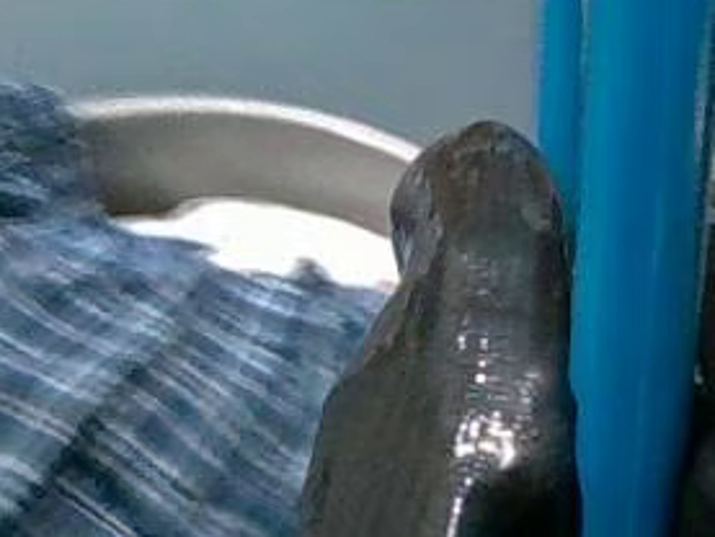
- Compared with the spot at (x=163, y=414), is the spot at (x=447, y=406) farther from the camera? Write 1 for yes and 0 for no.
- 0
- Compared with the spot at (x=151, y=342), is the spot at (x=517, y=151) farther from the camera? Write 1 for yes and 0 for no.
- 0
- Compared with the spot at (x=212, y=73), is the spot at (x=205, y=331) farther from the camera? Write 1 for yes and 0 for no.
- 0
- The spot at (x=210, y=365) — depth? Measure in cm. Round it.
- 35 cm
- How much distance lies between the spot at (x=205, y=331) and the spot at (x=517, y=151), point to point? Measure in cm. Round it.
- 28 cm
